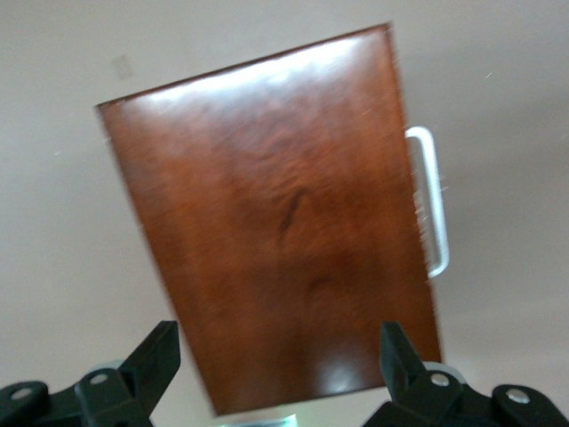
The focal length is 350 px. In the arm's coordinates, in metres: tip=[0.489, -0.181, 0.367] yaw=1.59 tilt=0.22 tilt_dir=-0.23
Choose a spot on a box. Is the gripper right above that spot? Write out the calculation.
Box: pixel (276, 222)
Spot straight below the gripper: (285, 231)
Gap right in the picture ≈ -0.009 m
Gap up in the picture ≈ 0.008 m
Picture right, in the arm's axes = (cos(yaw), sin(yaw)) = (cos(1.59), sin(1.59)) = (-0.019, 1.000)
Picture up, in the arm's axes = (-sin(yaw), cos(yaw)) = (-1.000, -0.019)
Move = gap right × picture right + gap up × picture up = -0.009 × (-0.019, 1.000) + 0.008 × (-1.000, -0.019) = (-0.008, -0.009) m
Target = tip + move = (0.489, -0.181) + (-0.008, -0.009) = (0.481, -0.190) m
Distance to move = √((-0.008)² + (-0.009)²) = 0.012 m
Lined up (within 0.02 m)? 0.012 < 0.02, so yes
